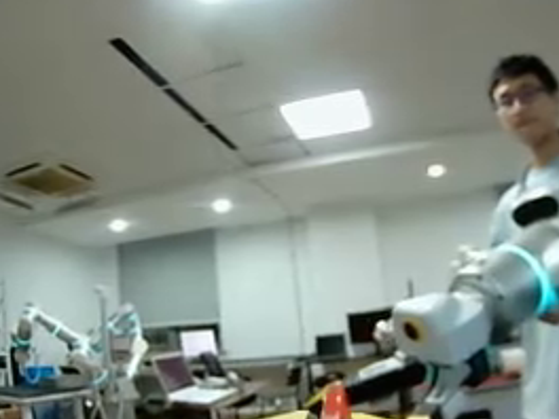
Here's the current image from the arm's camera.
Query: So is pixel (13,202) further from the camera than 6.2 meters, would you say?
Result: No
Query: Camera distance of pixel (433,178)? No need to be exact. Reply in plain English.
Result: 4.6 meters, roughly.
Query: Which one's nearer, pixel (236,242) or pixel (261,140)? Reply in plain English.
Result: Going with pixel (261,140).
